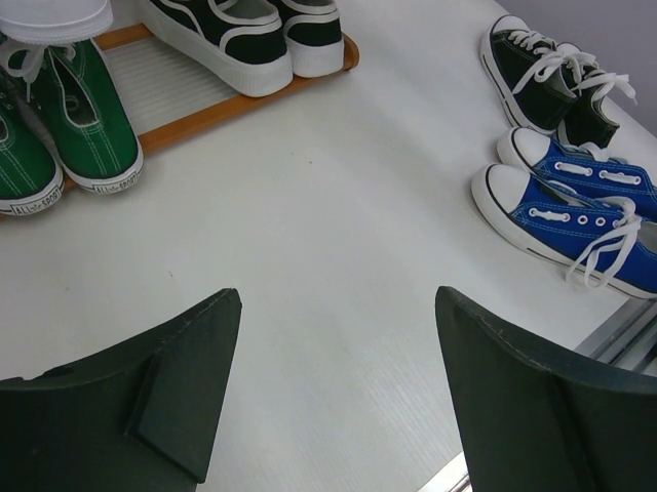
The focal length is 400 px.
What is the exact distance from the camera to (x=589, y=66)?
0.56 meters

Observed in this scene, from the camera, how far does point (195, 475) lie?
105 millimetres

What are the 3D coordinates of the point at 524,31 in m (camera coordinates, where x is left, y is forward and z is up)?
(-0.299, 0.623, 0.339)

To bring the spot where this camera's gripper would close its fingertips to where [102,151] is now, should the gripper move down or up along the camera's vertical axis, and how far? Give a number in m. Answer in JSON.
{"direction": "up", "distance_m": 0.100}

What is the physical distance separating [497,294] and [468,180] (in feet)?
0.51

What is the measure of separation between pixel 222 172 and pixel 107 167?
0.394ft

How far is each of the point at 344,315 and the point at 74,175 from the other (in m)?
0.28

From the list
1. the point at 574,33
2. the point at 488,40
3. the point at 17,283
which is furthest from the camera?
the point at 574,33

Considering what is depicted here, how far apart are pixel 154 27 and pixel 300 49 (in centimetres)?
18.1

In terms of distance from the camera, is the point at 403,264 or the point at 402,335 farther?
the point at 403,264

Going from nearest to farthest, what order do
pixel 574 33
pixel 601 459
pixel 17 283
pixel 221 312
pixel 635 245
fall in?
pixel 601 459 < pixel 221 312 < pixel 17 283 < pixel 635 245 < pixel 574 33

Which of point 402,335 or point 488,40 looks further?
point 488,40

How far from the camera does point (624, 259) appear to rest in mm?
423

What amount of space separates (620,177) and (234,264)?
45.1 centimetres

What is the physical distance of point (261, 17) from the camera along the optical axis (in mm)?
416

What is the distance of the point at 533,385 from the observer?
0.241 feet

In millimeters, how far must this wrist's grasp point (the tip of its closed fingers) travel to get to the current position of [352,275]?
264

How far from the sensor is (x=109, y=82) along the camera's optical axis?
39.5cm

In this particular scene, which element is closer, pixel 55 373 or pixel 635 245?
pixel 55 373

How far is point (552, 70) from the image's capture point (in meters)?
0.55

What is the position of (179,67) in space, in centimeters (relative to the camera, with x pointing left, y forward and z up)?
(19.5, 50.0, 22.6)

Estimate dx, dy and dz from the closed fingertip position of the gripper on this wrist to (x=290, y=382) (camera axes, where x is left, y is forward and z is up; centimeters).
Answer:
(3.9, 19.9, -9.9)

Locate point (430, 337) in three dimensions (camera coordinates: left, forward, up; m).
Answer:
(-0.096, 0.395, -0.090)

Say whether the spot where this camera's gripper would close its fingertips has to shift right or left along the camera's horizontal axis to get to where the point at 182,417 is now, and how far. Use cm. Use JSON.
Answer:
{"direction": "left", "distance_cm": 3.8}

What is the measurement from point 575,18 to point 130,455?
0.91 m

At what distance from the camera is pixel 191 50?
0.47 metres

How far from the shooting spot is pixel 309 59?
1.568 feet
